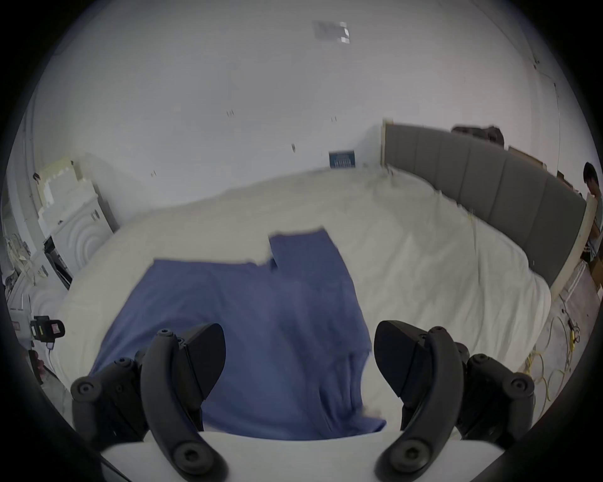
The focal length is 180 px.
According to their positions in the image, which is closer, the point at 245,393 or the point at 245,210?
the point at 245,393

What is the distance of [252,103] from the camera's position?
80.1 cm

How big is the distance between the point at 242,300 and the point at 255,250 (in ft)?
0.549

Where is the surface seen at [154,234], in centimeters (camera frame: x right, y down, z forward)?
(-71.6, -3.2, 67.8)

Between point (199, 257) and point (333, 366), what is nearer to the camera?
point (333, 366)

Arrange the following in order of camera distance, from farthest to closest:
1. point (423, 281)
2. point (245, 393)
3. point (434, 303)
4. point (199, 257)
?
point (199, 257)
point (423, 281)
point (434, 303)
point (245, 393)

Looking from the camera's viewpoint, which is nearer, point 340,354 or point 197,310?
point 340,354

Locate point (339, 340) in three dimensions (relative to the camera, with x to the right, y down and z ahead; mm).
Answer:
(65, 169, 269)

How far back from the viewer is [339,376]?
0.722 feet

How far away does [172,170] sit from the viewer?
3.004 ft

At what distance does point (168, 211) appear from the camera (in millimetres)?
932

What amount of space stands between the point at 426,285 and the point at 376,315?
0.475 feet

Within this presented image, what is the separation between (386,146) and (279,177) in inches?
27.78

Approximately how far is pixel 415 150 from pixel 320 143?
569mm

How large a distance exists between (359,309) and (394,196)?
1.701ft

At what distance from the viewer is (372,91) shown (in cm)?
82.0

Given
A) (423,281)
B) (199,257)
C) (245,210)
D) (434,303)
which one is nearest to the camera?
(434,303)

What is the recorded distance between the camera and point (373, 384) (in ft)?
0.666

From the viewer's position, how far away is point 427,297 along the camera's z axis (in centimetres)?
30.6

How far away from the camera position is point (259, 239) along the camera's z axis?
1.730 feet

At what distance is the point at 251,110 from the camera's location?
82.3 centimetres

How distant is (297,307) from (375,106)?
1.248m

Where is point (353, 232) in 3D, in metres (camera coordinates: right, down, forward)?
(0.150, -0.027, 0.501)
